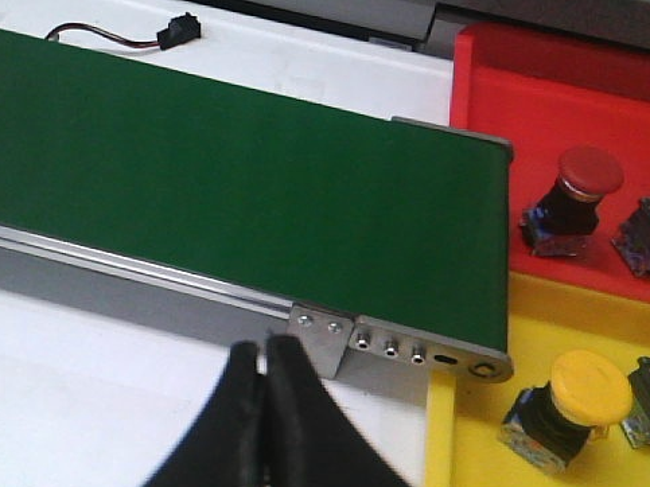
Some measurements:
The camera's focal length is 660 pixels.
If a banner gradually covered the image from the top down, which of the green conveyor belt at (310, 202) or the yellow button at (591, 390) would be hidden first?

the green conveyor belt

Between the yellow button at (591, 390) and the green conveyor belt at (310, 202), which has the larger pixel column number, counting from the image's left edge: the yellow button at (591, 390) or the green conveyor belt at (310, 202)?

the yellow button

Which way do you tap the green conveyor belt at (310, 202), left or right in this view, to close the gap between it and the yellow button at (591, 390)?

right

